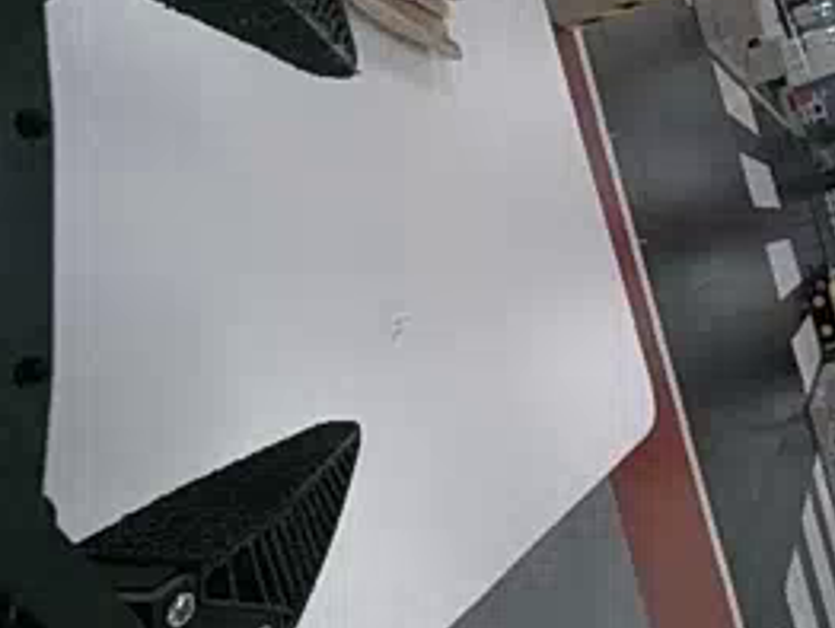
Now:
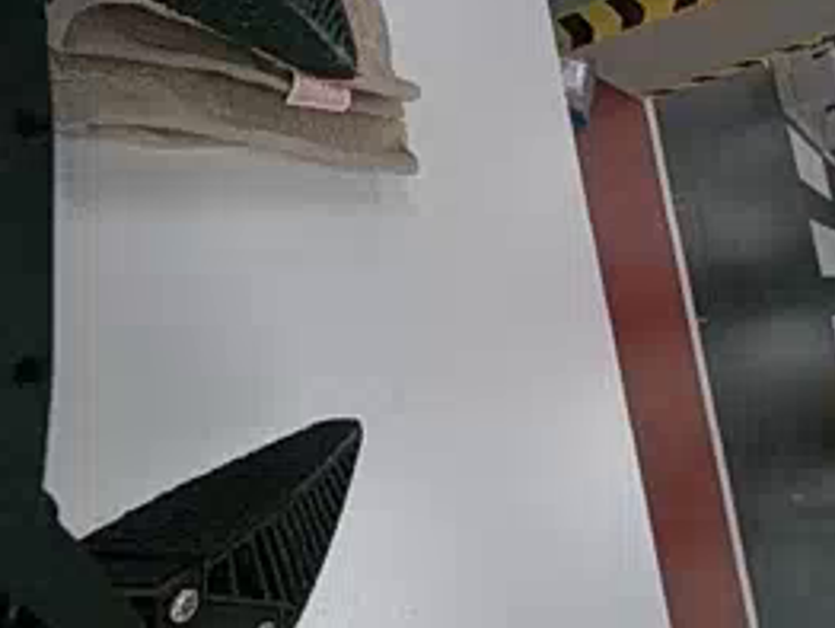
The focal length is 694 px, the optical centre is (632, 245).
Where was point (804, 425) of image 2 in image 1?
[745, 343]
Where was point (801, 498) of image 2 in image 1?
[746, 408]
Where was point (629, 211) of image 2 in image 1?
hidden
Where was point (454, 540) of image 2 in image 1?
[485, 210]
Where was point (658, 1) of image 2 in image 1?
out of view
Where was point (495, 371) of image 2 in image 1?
[498, 115]
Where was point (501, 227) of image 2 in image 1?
[490, 18]
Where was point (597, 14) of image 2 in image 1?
out of view
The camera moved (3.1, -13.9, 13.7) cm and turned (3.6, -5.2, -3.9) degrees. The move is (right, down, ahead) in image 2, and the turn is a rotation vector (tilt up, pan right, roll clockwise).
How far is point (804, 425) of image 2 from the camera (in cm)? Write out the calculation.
Match in image 1: (745, 343)
Lens distortion: small
With the camera's turn undone = (745, 343) rotated by (-3.6, 5.2, 3.9) degrees = (804, 400)
Shift in y = 400 - 425 = -25 px
Pixels from centre = 400 - 245 = 155 px
Depth = (focal length × move down - pixels from centre × move ahead) / shift = (694 × (-13.9) - 155 × 13.7) / (-25) = (-9646.6 - 2123.5) / (-25) = -11770.1 / (-25) = 470.8 cm
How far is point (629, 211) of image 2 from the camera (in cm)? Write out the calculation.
Match in image 1: hidden, so can't triangulate
Estimated depth ≈ 271.3 cm
